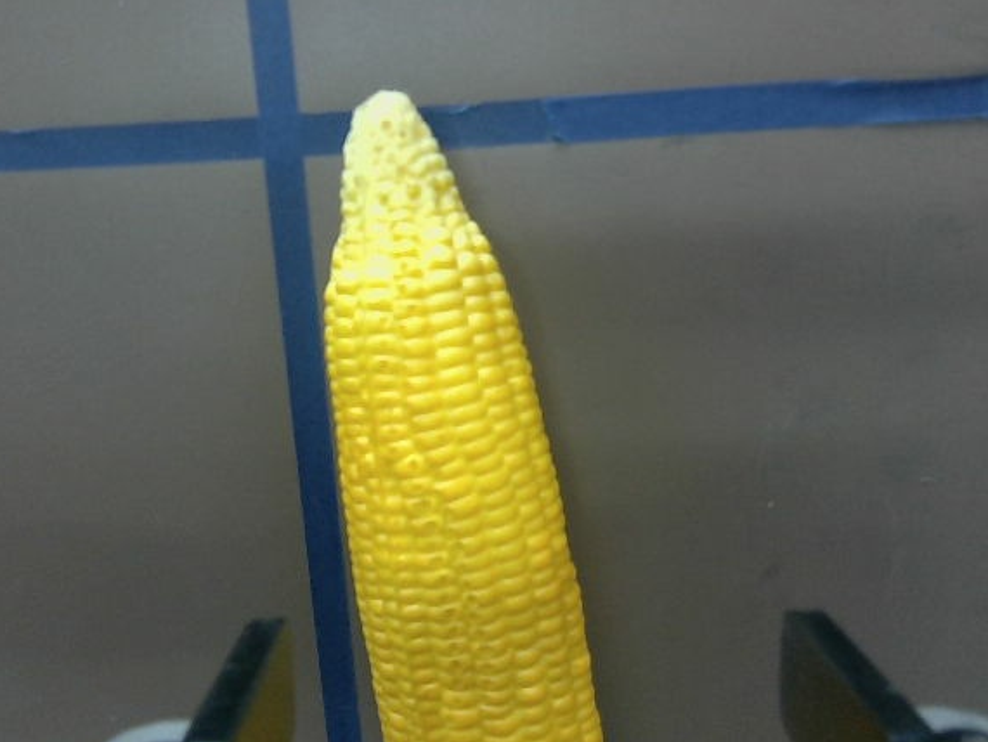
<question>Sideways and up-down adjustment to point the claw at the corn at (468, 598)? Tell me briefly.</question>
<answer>1.2 cm left and 0.6 cm up.</answer>
